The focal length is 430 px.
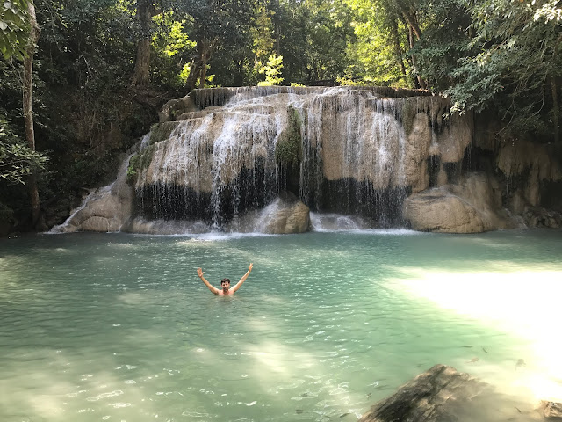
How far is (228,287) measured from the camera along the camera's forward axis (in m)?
6.83

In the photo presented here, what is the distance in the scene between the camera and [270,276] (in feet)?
26.6

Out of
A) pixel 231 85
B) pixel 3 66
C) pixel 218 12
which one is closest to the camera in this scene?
pixel 3 66

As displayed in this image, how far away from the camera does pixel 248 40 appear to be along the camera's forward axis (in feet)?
73.1

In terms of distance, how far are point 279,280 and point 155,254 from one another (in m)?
3.82

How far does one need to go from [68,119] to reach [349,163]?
36.1 feet

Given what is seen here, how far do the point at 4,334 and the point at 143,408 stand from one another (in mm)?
2774

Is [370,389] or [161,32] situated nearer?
[370,389]

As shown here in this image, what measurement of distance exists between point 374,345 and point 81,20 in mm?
17117

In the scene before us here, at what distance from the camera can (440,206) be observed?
1418 cm

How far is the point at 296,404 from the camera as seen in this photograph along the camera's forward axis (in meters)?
3.66

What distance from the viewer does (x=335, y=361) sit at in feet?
14.8

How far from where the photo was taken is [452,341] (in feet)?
16.5

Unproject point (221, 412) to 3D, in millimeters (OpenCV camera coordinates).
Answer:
(-486, 1653, 3555)

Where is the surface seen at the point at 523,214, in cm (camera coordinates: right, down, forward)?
(902, 15, 1611)

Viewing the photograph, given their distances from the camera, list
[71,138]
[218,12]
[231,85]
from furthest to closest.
[231,85]
[218,12]
[71,138]

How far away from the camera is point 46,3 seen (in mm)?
13867

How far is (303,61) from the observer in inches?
1226

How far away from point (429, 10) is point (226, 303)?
49.8 feet

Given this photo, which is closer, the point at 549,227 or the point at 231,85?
the point at 549,227

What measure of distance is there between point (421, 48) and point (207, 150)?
943cm

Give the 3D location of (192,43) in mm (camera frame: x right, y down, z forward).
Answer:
(-4836, -9166, 23750)
